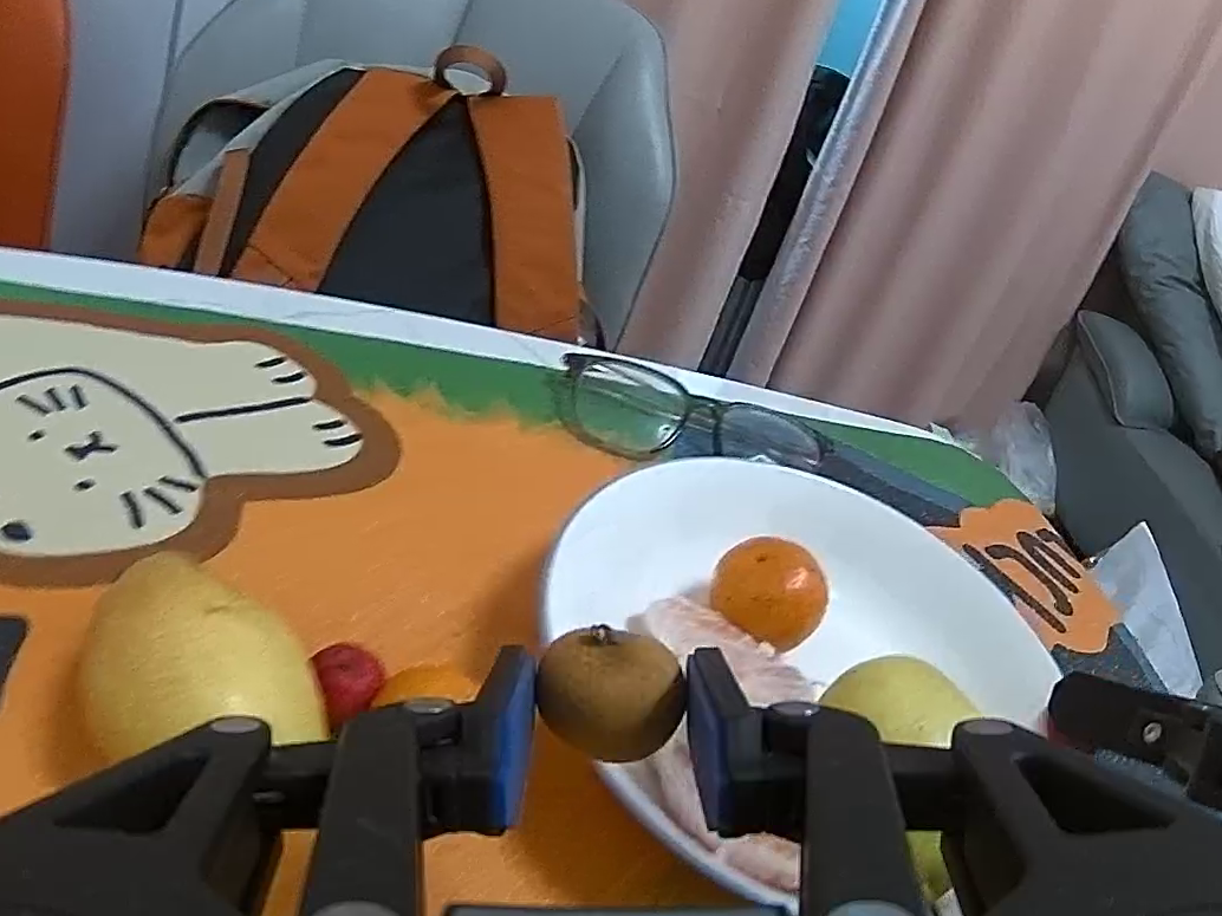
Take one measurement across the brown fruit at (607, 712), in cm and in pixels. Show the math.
True span ≈ 2.2 cm
Endpoints: (601, 762), (619, 630)
Span in the image = sqrt((619 - 601)^2 + (762 - 630)^2) = 133 px
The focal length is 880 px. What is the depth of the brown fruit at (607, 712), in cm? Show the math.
Distance from the camera = focal length * true span / span in the image = 880 * 2.2 / 133 = 14.6 cm
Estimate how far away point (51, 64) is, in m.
0.689
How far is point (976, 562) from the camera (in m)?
0.433
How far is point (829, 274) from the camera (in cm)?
167.3
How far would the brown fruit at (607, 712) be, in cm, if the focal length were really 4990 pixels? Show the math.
Distance from the camera = focal length * true span / span in the image = 4990 * 2.2 / 133 = 82.5 cm
